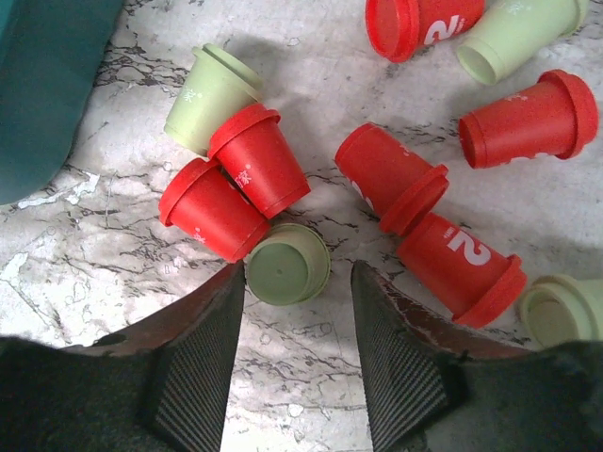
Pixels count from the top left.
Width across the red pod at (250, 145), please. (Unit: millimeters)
27mm

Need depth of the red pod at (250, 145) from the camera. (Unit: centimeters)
15.0cm

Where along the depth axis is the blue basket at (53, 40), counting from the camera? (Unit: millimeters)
149mm

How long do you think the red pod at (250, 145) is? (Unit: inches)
1.7in

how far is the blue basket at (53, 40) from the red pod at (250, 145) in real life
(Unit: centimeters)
9.1cm

